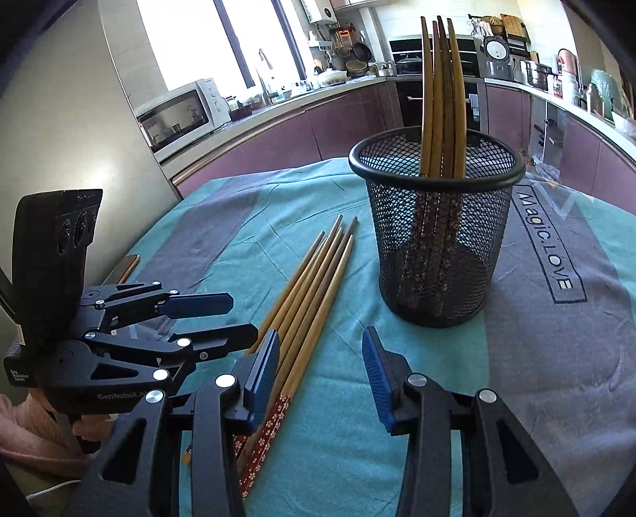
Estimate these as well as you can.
Which is closest to the camera between the spot at 181,131 and the spot at 497,118?
[A] the spot at 497,118 [B] the spot at 181,131
[B] the spot at 181,131
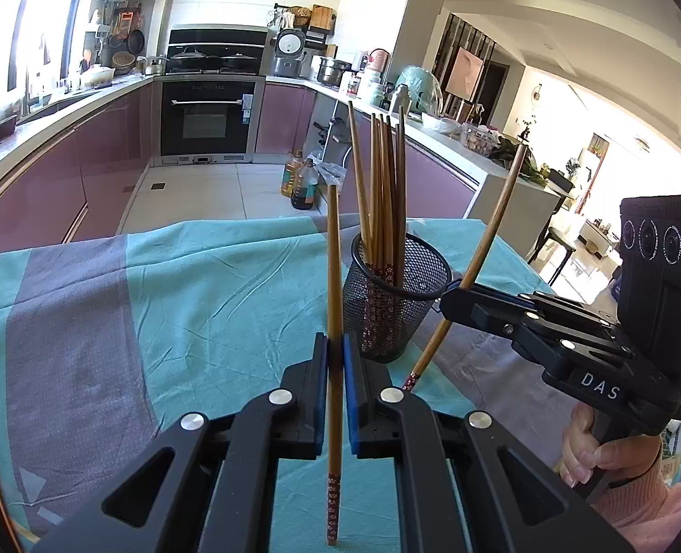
Which is closest to the camera between the spot at 289,348 and the spot at 289,116?
[A] the spot at 289,116 [B] the spot at 289,348
[B] the spot at 289,348
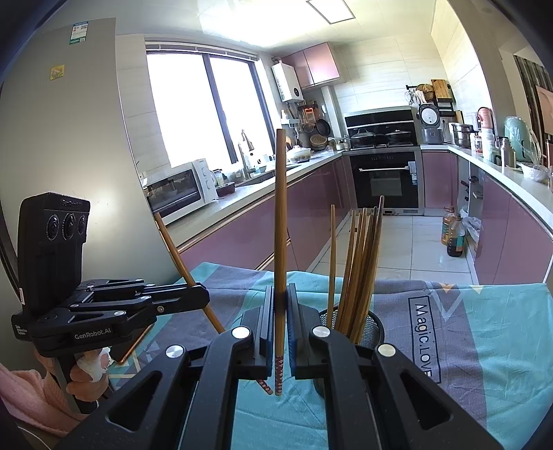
Which is closest to the camera between the spot at 277,94 and the spot at 157,178?
[A] the spot at 157,178 [B] the spot at 277,94
[A] the spot at 157,178
